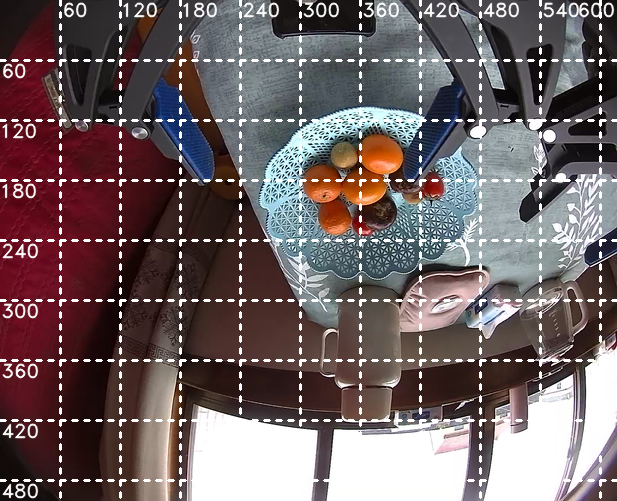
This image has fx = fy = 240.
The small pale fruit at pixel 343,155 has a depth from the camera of 203 mm.
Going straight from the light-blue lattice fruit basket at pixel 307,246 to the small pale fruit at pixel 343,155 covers 123 mm.
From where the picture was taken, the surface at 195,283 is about 805 mm away.
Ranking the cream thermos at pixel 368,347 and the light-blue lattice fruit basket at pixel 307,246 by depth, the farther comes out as the cream thermos.
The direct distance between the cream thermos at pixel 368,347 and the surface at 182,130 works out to 387 mm.
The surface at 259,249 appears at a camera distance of 934 mm.
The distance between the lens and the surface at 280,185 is 229 mm.
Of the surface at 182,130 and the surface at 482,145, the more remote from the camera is the surface at 482,145.
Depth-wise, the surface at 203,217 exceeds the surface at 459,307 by 506 mm.
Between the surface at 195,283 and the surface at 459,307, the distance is 834 mm.
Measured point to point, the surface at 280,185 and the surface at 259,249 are 729 mm apart.
